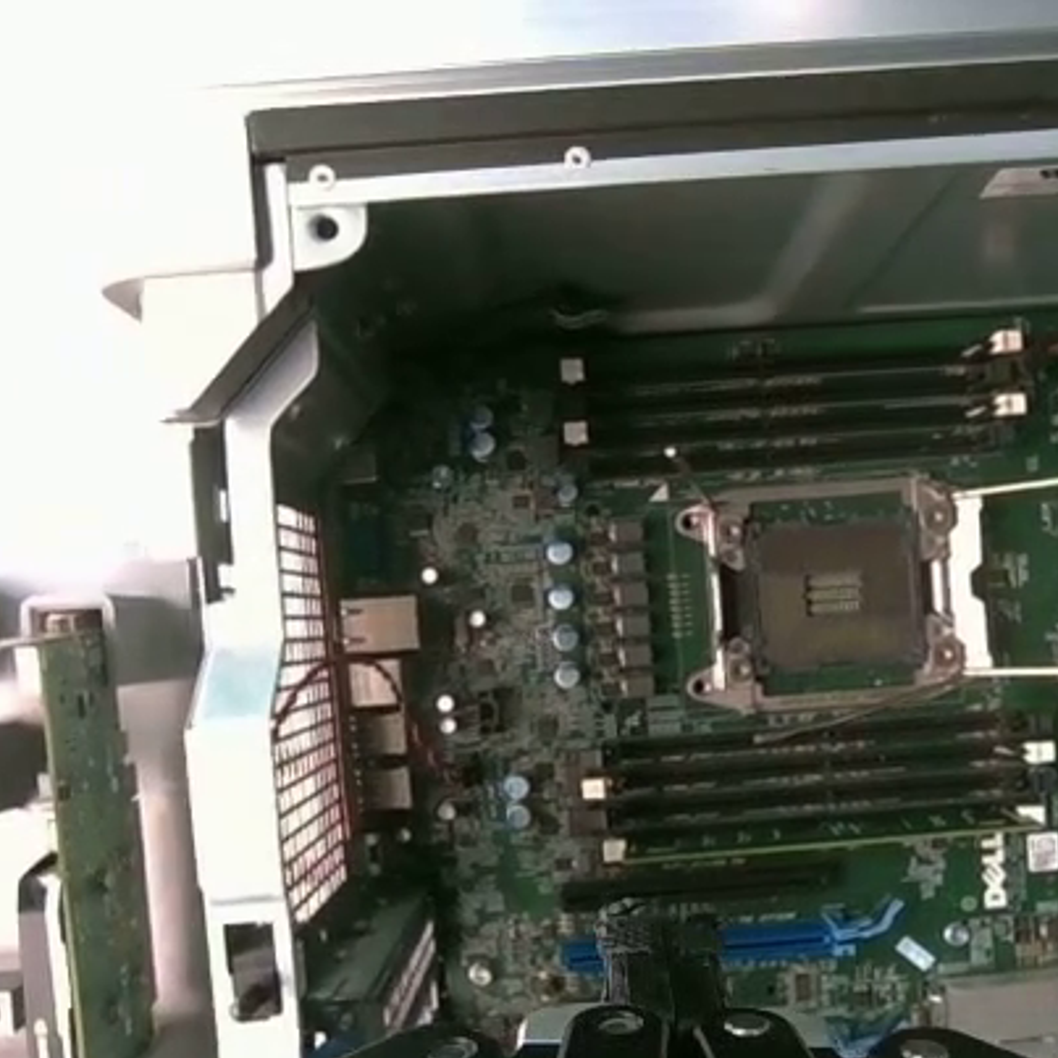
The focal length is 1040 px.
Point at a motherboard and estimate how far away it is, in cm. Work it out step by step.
Location: (812, 636)
Opposite edges: (773, 335), (808, 1016)
Size in the image = sqrt((808 - 773)^2 + (1016 - 335)^2) = 682 px
True size ≈ 23.4 cm
Distance = focal length * true size / size in the image = 1040 * 23.4 / 682 = 35.7 cm
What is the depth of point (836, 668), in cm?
35.3
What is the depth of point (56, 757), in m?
0.286
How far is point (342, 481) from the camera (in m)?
0.327
